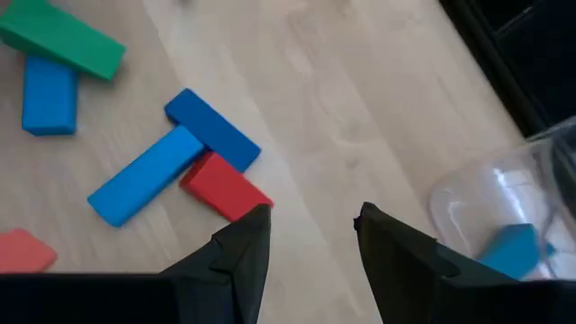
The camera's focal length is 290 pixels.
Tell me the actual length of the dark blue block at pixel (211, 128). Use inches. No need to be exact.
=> Estimated 3 inches.
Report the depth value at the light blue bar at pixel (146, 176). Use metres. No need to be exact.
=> Depth: 0.19 metres.
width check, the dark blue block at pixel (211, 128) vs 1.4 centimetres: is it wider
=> yes
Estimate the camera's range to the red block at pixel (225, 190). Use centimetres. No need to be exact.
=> 20 centimetres.
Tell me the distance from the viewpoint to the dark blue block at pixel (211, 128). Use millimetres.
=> I'd estimate 208 millimetres.
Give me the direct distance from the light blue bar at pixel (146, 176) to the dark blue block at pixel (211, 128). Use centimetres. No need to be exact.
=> Close to 5 centimetres.
